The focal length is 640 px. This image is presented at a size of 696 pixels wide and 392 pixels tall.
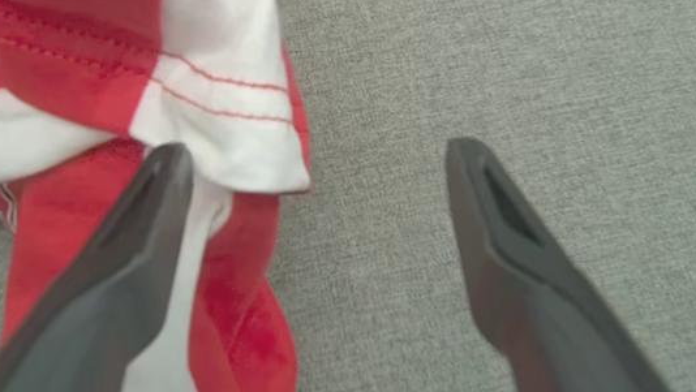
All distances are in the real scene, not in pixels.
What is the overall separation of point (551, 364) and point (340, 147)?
105mm

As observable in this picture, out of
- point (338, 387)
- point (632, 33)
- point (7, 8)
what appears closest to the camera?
point (7, 8)

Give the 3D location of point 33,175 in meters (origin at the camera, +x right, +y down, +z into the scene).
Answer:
(-0.059, -0.004, 0.117)

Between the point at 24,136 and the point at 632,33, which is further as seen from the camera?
the point at 632,33

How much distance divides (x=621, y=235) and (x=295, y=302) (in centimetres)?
8.6

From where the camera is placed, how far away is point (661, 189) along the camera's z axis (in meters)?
0.182

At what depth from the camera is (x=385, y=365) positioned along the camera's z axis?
0.533 feet

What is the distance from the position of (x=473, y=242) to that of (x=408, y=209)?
0.078 metres

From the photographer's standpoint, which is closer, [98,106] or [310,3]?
[98,106]

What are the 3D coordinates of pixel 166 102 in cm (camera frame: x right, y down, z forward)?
(-3.2, -1.6, 10.9)

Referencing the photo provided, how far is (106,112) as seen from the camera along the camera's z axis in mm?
108

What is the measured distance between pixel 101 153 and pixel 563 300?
0.267 feet

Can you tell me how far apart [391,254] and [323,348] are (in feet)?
0.092

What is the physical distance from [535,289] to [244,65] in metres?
0.057

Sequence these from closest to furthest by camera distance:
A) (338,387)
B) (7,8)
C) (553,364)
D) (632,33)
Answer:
(553,364)
(7,8)
(338,387)
(632,33)

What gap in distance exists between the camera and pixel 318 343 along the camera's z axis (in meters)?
0.161

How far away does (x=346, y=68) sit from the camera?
0.178 m

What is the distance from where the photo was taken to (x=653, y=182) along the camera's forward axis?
7.14 inches

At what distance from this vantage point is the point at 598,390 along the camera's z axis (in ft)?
0.227

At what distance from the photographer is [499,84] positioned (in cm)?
18.2

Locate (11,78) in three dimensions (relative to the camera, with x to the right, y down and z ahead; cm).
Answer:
(-5.9, -2.0, 10.7)

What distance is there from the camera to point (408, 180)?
171mm
